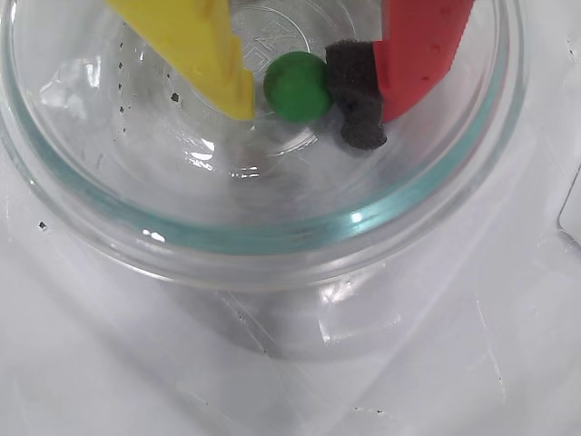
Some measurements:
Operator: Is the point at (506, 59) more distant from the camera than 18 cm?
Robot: no
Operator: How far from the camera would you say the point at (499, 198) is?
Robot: 10.7 cm
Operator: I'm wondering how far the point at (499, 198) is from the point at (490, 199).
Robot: 0.4 cm
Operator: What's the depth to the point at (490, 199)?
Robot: 10.8 cm
